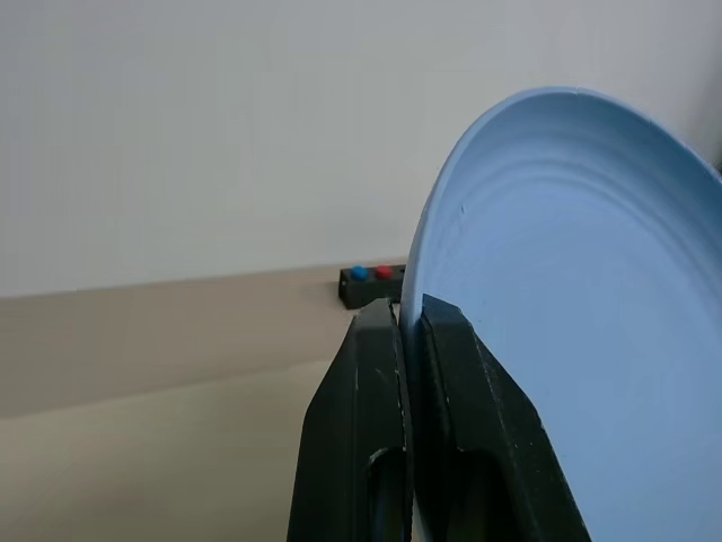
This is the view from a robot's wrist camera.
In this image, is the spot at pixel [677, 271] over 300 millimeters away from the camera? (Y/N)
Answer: N
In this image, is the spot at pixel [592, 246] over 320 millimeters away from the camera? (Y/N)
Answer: N
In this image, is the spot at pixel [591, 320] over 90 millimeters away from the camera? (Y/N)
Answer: Y
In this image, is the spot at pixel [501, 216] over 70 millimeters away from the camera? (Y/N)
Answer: Y
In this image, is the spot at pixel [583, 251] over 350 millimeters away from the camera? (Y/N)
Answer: N
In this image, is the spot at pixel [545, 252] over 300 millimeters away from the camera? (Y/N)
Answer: N
